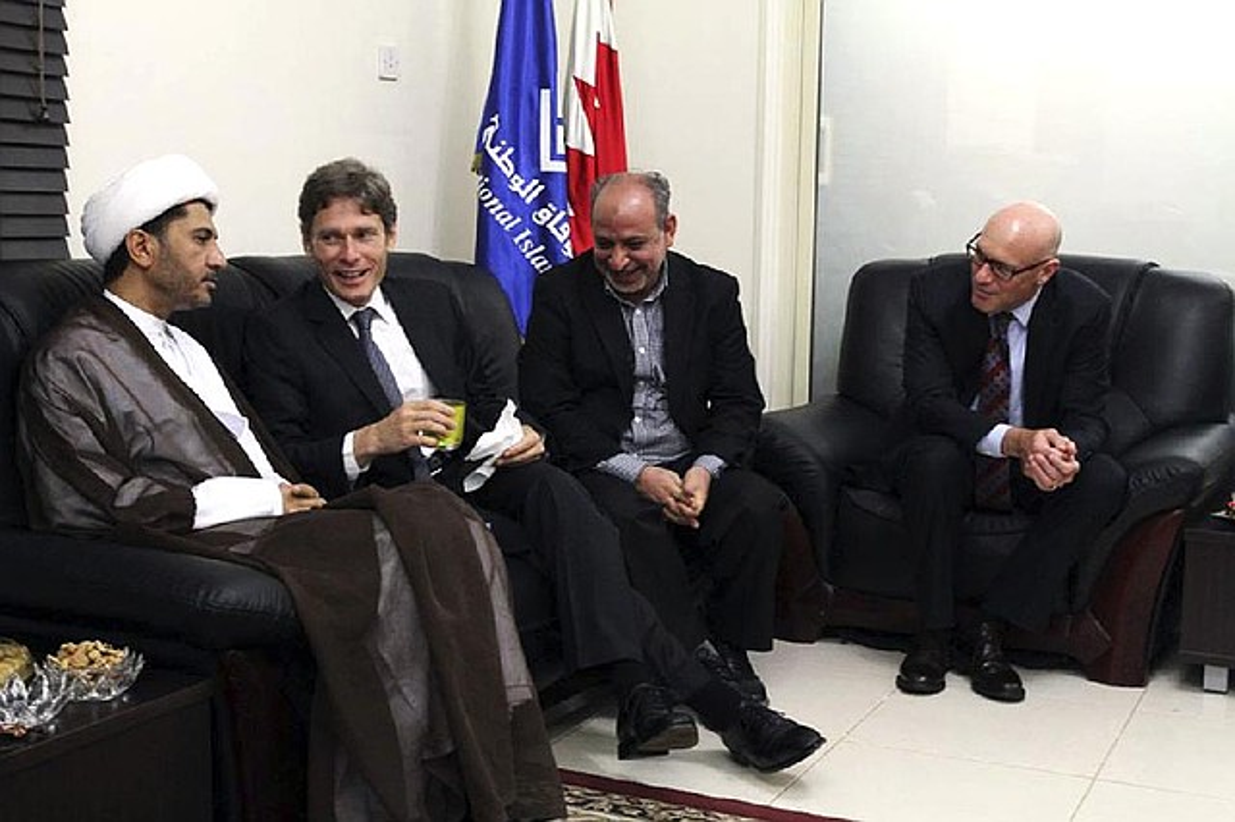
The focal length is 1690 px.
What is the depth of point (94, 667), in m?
2.592
